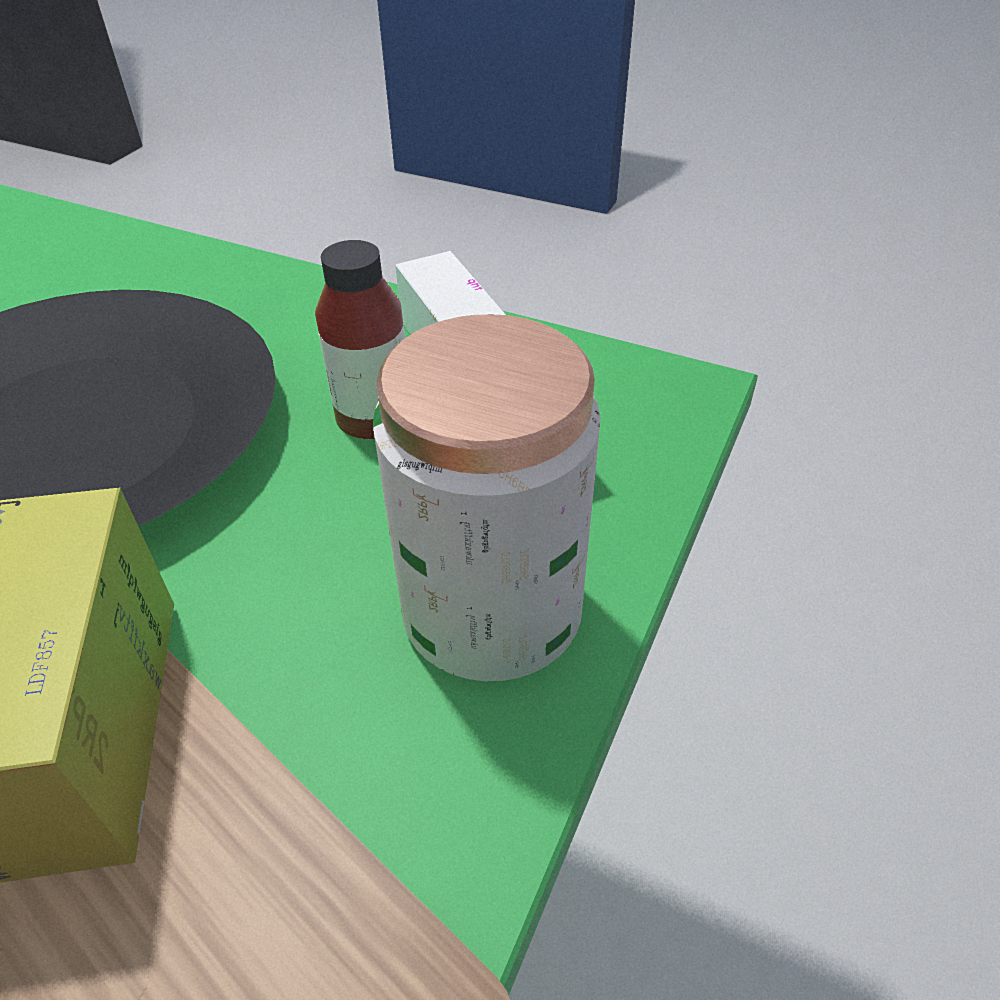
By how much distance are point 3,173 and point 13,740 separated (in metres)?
2.45

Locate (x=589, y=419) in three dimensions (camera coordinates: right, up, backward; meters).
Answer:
(0.032, 0.029, -0.304)

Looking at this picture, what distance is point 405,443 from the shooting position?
291 millimetres

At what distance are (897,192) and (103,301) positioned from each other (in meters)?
2.07

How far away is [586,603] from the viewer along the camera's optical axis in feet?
1.34

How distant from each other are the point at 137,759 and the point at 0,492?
20.5 centimetres

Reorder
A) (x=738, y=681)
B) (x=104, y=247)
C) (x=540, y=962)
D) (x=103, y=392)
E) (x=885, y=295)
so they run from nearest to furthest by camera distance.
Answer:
1. (x=103, y=392)
2. (x=104, y=247)
3. (x=540, y=962)
4. (x=738, y=681)
5. (x=885, y=295)

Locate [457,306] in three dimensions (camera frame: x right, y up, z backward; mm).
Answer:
(-26, 116, -509)

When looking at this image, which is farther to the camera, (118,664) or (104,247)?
(104,247)

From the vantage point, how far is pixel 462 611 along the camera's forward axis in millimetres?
337

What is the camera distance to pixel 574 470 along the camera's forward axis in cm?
29.9

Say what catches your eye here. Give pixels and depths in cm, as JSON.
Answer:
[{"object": "bottle", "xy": [356, 331], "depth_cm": 44.0}]

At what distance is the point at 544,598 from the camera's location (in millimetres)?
339

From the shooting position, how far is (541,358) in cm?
30.9

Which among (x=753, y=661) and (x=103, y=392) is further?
(x=753, y=661)

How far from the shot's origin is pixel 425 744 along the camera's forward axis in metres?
0.36

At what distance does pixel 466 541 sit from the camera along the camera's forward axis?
30.6 cm

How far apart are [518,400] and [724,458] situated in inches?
9.05
